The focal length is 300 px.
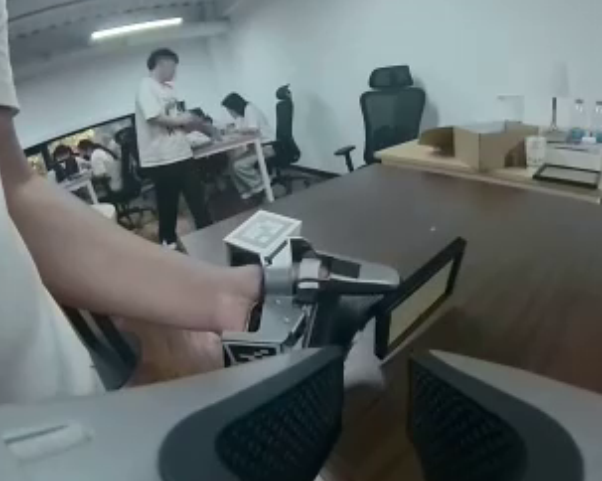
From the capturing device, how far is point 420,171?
3.094 feet

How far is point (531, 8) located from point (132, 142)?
4.510 metres

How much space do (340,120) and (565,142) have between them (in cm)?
208.6

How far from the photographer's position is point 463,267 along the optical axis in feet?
1.507

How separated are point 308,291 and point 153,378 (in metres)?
1.293

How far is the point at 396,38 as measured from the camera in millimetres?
1759

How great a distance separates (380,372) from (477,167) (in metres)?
0.782

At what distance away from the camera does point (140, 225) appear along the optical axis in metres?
3.457

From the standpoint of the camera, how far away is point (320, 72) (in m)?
2.565

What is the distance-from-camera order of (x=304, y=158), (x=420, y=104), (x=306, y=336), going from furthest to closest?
(x=304, y=158), (x=420, y=104), (x=306, y=336)

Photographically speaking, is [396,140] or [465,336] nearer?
[465,336]

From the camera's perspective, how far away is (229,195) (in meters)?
3.291

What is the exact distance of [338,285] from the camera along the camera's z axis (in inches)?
11.33

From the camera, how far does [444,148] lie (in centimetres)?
106.3

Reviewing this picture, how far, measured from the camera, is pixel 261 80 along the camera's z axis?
3.513m

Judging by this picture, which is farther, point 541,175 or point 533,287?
point 541,175

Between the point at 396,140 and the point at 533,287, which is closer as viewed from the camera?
the point at 533,287

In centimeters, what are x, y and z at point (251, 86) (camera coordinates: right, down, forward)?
(-72.5, -199.7, 377.8)

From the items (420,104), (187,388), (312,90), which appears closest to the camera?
(187,388)

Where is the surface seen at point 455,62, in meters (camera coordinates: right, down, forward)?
(0.895, -1.098, 1.482)

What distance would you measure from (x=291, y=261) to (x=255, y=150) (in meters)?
2.639

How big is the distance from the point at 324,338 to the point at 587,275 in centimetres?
43.1

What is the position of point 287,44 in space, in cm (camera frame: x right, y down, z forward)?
(-23.2, -200.2, 281.8)
